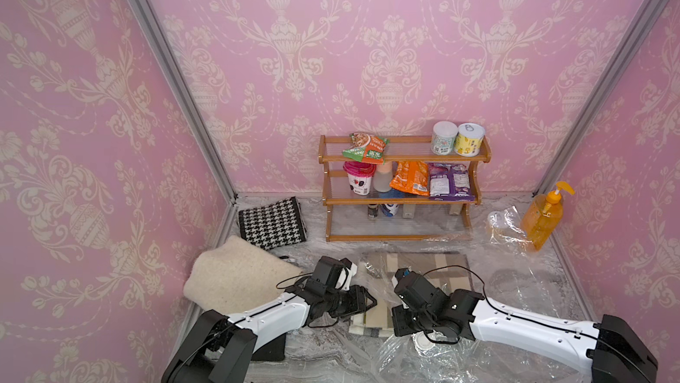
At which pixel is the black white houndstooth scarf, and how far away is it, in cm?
(278, 224), 108.5 cm
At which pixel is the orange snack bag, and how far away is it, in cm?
(410, 176), 102.2 cm
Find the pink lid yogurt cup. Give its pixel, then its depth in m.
(360, 174), 0.962 m
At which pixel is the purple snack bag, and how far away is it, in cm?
(449, 181), 101.5 cm
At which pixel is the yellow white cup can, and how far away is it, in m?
(465, 146), 0.902 m
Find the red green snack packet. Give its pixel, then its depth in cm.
(366, 147), 89.1 cm
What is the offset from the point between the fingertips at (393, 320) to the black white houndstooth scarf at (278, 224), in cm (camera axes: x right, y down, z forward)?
-36.8, -24.5, 26.4
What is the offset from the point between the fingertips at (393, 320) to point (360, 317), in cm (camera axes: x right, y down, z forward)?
-8.7, 1.0, 6.3
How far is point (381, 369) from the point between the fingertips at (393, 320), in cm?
13.4
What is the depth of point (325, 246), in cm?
108.1
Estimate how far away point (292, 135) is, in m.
1.062
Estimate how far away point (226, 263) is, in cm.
96.1
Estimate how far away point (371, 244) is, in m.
1.086
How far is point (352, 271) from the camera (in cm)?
85.7
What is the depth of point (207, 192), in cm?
111.4
